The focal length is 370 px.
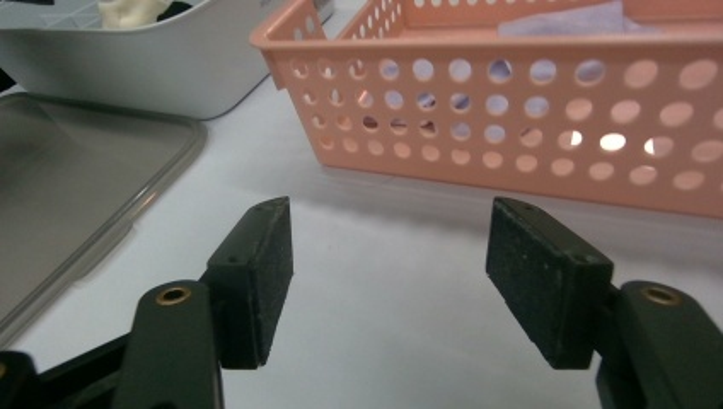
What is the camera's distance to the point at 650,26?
10.30 inches

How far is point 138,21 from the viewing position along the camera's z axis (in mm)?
292

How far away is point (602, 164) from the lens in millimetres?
156

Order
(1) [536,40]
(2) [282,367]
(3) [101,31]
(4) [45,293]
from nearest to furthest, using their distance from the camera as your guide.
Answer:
(1) [536,40], (2) [282,367], (4) [45,293], (3) [101,31]

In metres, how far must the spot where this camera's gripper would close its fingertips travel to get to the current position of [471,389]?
0.07

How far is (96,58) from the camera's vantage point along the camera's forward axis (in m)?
0.28

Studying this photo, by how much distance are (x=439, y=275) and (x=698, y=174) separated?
0.355 feet

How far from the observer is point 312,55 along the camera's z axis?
166mm

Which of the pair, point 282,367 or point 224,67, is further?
point 224,67

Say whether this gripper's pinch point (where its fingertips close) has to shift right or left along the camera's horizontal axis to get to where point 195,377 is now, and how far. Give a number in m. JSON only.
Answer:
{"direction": "left", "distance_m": 0.031}

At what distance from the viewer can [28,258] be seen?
22.5 centimetres

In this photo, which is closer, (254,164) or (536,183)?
(536,183)

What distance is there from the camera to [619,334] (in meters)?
0.06

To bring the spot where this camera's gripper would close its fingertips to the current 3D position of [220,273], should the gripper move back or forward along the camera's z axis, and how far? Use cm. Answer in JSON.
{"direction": "back", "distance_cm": 4.3}

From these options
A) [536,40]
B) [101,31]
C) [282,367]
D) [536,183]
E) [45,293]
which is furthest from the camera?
[101,31]

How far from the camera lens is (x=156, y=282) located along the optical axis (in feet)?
0.64

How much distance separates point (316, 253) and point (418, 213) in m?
0.06

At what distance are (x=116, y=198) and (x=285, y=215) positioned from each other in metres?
0.21

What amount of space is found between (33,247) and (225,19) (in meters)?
0.20

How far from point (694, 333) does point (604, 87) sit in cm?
10.3

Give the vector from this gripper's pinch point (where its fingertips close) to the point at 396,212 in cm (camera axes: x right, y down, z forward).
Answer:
(1.0, -0.2, 8.3)

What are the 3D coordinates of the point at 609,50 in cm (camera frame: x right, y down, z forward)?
(8.2, -5.1, 12.1)

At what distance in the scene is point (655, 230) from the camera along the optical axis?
0.16 meters

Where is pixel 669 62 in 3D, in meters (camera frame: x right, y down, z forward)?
(0.099, -0.045, 0.118)

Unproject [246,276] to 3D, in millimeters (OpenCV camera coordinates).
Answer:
(-21, 14, 69)

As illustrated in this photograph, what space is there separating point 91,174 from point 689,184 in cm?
35.7
